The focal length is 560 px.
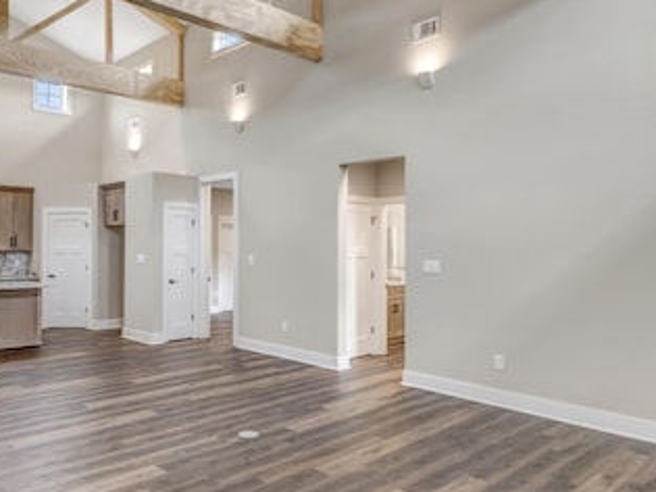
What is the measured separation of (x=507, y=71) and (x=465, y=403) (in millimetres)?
2779

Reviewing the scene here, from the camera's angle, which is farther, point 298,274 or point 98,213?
point 98,213

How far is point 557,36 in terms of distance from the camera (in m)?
4.58

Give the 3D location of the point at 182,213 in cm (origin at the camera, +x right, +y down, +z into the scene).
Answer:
(-213, -46, 779)

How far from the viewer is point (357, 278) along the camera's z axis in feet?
21.4

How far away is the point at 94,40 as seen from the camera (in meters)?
8.78

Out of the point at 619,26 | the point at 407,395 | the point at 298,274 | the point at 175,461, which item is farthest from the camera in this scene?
the point at 298,274

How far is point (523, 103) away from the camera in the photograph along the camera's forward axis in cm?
474

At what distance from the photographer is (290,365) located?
6.18 meters

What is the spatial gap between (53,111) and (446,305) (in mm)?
7645

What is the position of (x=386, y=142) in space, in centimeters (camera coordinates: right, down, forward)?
(53, -101, 563)

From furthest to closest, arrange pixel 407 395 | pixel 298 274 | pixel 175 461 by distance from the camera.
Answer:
pixel 298 274 → pixel 407 395 → pixel 175 461

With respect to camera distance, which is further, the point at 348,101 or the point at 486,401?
the point at 348,101

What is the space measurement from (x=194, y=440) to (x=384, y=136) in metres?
3.40

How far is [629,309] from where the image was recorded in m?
4.26

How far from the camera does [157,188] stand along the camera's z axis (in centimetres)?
753

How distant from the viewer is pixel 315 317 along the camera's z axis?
6288 millimetres

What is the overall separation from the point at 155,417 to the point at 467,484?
2283 mm

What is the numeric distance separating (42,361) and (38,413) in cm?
212

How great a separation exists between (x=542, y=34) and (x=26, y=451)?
484 centimetres

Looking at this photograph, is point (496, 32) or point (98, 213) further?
point (98, 213)

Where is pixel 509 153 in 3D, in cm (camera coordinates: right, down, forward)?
(144, -76, 483)

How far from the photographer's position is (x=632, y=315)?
168 inches
